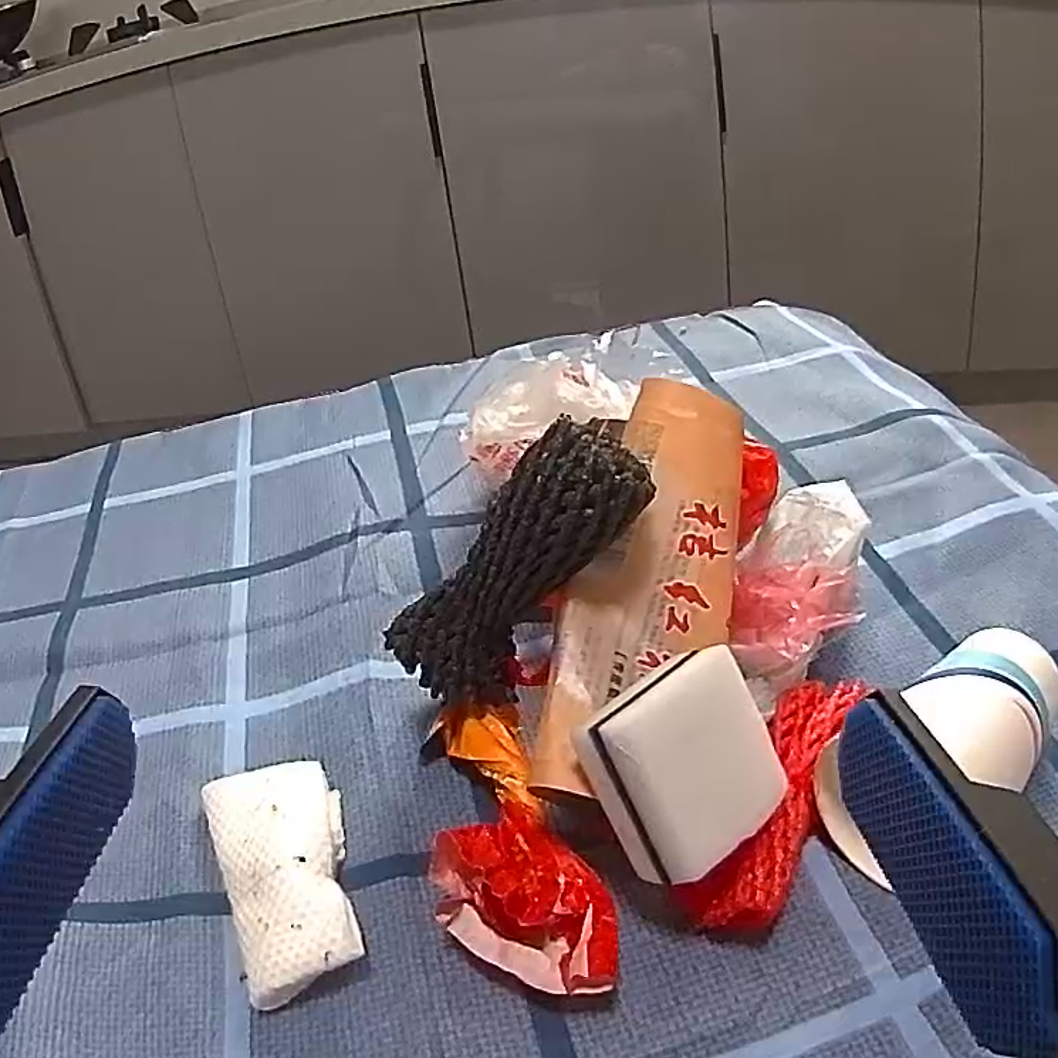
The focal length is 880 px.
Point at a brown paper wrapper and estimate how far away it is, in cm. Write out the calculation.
Position in the image: (651, 600)
Edges: (575, 578), (728, 608)
Apparent size = √((728 - 575)² + (608 - 578)²) = 156 px
True size ≈ 5.5 cm
Distance = focal length · true size / apparent size = 880 · 5.5 / 156 = 31.0 cm
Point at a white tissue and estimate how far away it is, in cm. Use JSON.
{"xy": [280, 844], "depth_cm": 28.5}
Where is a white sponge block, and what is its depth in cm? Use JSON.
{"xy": [682, 766], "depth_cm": 23.5}
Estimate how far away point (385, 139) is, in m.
1.281
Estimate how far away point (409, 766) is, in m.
0.332
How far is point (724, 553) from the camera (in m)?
0.298
